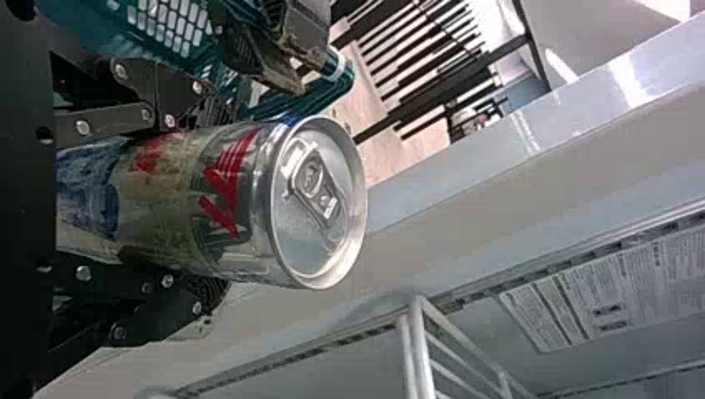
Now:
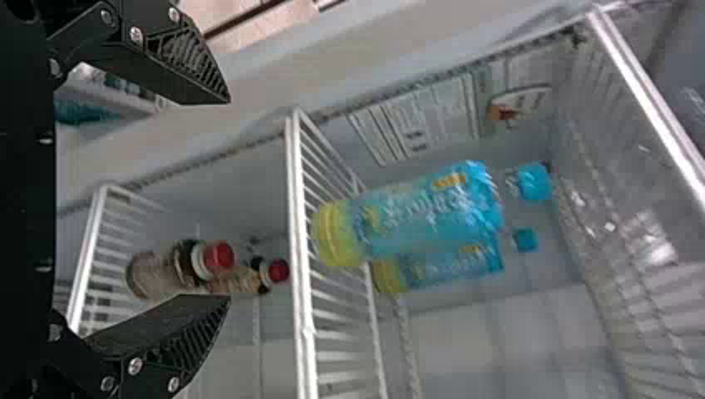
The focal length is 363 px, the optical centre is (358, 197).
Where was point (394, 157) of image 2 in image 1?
[567, 340]
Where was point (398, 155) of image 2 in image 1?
[573, 337]
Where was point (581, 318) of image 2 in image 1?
out of view
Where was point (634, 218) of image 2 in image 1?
out of view
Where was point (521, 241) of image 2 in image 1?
out of view
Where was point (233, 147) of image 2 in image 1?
[318, 345]
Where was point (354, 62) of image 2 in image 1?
[516, 218]
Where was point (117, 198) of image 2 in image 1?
out of view
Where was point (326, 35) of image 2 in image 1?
[467, 183]
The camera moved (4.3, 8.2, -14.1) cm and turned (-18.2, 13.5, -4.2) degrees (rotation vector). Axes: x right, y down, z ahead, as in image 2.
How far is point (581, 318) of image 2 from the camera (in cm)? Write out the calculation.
Match in image 1: out of view, so can't triangulate
Depth by eye: about 49.7 cm
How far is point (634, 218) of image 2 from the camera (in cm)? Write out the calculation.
Match in image 1: out of view, so can't triangulate
Depth by eye: about 32.7 cm
